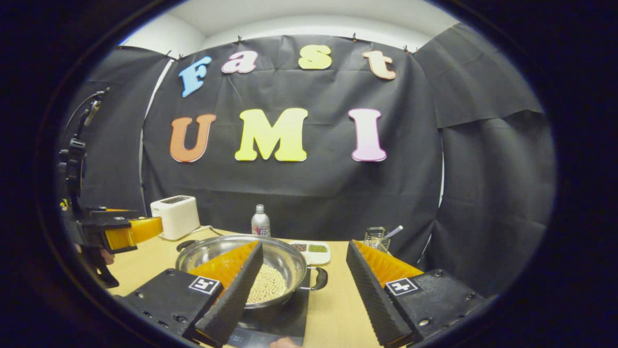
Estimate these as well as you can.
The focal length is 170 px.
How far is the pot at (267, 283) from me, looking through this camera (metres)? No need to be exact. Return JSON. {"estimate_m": 0.27}
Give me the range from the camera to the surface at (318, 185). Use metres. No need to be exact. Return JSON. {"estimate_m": 0.77}
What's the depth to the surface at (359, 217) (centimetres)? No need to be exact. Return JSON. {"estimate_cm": 75}
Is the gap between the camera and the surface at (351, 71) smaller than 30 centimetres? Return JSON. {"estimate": false}
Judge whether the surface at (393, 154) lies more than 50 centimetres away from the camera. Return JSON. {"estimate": true}
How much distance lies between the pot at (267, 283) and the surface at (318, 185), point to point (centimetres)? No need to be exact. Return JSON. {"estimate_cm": 55}
